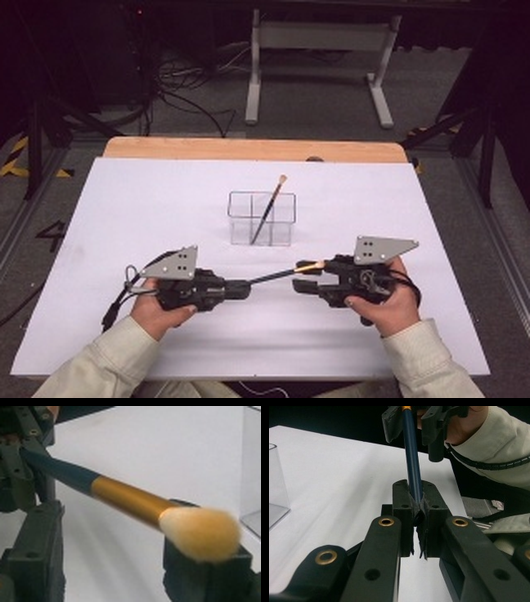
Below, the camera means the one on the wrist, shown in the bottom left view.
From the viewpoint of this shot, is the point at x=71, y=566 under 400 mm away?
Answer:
yes
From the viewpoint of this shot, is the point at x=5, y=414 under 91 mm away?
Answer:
no
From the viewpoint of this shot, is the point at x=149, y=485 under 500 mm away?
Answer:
yes
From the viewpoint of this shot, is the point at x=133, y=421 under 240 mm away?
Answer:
no
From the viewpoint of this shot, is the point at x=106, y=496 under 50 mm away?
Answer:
no
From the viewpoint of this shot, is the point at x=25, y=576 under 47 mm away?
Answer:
no
